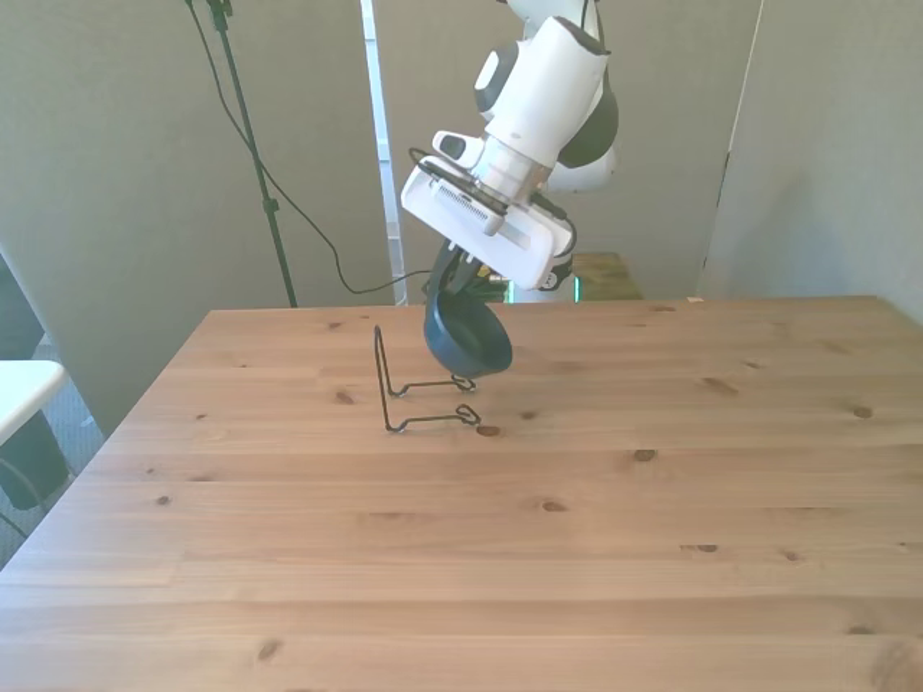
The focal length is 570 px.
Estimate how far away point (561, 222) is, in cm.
61.6
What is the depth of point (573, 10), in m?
0.73
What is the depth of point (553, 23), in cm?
55.8
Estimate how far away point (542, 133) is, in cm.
57.8
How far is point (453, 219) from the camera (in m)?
0.65
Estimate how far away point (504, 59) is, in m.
0.61
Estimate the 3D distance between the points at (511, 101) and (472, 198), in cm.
11.0
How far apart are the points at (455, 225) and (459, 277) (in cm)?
6.1
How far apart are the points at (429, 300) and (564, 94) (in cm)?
27.5
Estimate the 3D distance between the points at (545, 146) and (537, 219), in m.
0.07
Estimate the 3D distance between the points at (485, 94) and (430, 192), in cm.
12.2
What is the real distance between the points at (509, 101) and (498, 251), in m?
0.15
